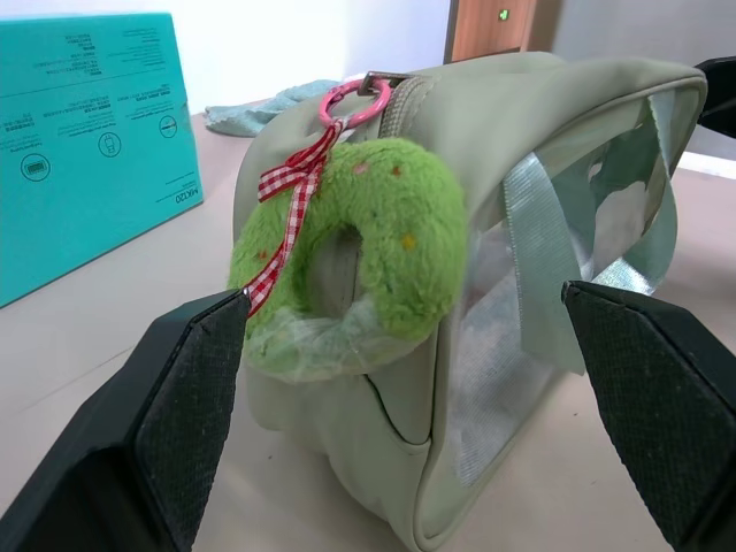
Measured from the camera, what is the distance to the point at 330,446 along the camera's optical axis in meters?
0.159

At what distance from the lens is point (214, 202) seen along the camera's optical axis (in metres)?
0.426

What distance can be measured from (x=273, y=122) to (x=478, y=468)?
0.156 m

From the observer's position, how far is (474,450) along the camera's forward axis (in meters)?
0.181

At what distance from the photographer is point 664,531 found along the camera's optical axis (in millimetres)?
68

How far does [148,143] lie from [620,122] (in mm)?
329

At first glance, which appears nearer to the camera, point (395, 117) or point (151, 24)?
point (395, 117)

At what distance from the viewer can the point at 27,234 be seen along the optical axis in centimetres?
29.1

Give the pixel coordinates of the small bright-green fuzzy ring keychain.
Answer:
(355, 253)

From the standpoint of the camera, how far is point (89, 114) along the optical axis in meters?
0.308

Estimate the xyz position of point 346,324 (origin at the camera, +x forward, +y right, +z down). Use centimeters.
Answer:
(11.7, -0.6, 1.3)

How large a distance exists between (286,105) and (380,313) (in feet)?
1.871

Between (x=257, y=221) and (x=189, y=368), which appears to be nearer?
(x=189, y=368)

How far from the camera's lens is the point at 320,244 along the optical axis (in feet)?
0.421

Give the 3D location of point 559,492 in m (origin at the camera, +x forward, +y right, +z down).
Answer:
(0.197, 0.084, 0.096)

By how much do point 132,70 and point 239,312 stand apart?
0.314m

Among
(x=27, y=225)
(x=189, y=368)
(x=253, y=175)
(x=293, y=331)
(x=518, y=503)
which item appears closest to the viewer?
(x=189, y=368)

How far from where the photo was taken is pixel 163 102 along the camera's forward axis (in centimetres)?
35.8
